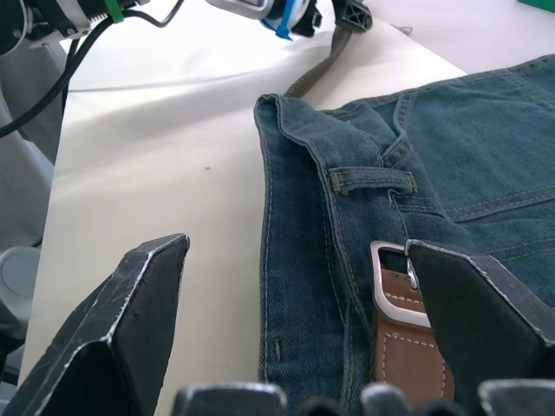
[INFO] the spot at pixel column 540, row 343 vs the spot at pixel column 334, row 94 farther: The spot at pixel column 334, row 94.
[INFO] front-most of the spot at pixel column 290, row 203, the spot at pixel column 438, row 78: The spot at pixel column 290, row 203.
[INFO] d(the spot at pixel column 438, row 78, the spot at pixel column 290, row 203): 24 cm.
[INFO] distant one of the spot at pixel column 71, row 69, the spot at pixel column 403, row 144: The spot at pixel column 71, row 69.
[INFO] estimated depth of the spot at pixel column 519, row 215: 19 cm.
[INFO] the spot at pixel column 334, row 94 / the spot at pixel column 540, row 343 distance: 28 cm.
